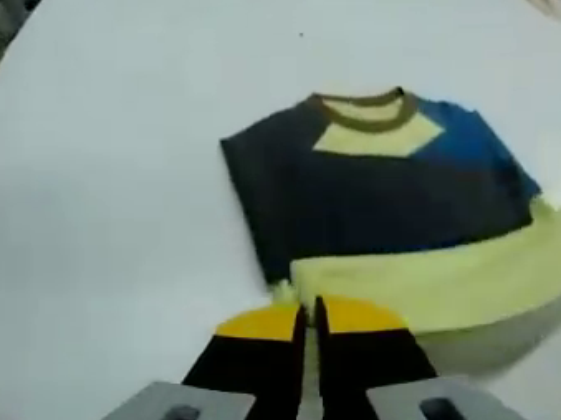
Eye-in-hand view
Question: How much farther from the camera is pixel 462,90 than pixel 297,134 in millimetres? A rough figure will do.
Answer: 98

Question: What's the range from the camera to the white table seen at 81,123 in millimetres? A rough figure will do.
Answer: 335

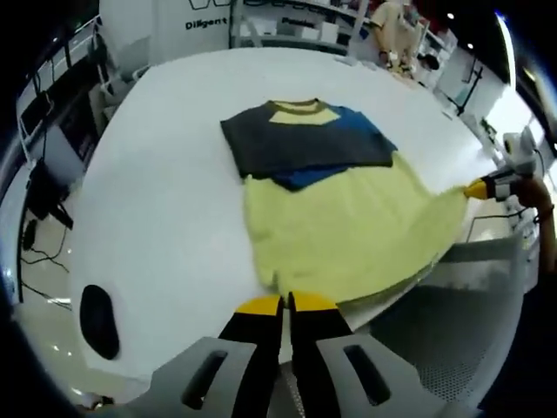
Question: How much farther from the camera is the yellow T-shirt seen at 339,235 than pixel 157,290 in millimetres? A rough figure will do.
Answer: 64

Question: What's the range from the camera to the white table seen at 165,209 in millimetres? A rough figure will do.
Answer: 215

